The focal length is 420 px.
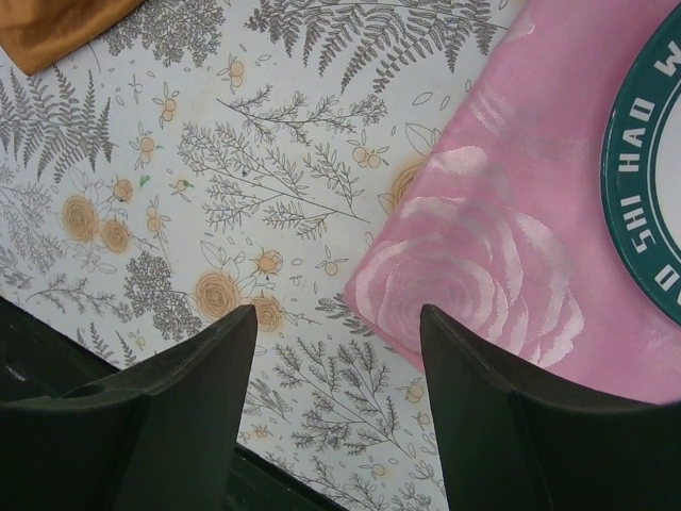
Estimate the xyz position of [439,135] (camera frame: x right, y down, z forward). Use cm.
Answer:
(5.8, -7.3, 24.6)

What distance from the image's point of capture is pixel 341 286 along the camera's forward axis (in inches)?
11.15

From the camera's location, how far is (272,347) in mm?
310

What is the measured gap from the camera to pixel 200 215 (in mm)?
311

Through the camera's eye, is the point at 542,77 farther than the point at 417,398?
No

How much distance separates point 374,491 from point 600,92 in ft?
0.946

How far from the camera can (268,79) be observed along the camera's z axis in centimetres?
27.6

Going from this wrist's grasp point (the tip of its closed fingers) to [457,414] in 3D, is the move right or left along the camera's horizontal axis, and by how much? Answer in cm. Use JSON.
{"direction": "right", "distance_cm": 3.0}

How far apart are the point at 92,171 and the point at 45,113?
6.7 centimetres

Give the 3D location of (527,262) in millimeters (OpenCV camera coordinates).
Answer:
(104, 1, 232)

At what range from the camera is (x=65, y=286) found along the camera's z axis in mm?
373

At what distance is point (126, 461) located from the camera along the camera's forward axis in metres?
0.061

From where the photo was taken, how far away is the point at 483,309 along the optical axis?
0.799 ft

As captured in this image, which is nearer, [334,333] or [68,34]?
[334,333]

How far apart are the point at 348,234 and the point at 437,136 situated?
82mm

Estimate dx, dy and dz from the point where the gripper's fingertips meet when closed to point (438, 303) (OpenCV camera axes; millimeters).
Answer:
(60, 7, 99)

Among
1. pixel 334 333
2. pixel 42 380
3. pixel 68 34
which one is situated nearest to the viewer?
pixel 334 333

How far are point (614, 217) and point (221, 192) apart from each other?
243mm

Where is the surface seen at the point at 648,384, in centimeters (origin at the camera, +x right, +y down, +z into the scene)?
(16.8, 6.8, 22.5)

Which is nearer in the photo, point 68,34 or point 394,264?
point 394,264

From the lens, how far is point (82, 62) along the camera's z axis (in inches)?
12.78

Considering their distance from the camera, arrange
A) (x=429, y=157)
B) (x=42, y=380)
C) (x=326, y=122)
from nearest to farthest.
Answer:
(x=429, y=157) < (x=326, y=122) < (x=42, y=380)

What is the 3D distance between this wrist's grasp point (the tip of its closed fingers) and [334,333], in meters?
0.145

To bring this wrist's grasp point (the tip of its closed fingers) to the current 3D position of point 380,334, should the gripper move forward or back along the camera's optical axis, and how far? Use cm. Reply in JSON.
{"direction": "forward", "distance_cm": 11.6}

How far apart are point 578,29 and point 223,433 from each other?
23.0cm

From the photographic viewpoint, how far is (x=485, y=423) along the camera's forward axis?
0.082 m

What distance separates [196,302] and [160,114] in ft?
0.473
